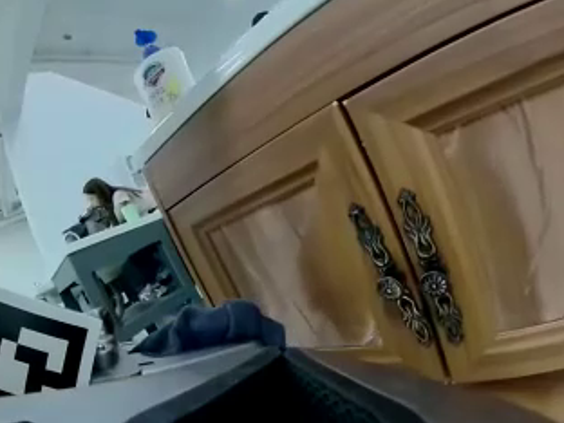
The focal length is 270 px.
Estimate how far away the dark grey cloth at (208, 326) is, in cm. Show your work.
Physical size ≈ 9.9 cm
Edges: (154, 331), (277, 321)
Apparent size = √((277 - 154)² + (331 - 321)²) = 123 px
Distance from the camera = focal length × physical size / apparent size = 270 × 9.9 / 123 = 21.7 cm
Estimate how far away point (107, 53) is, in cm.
410.0
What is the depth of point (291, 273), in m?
0.291
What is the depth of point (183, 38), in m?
4.588
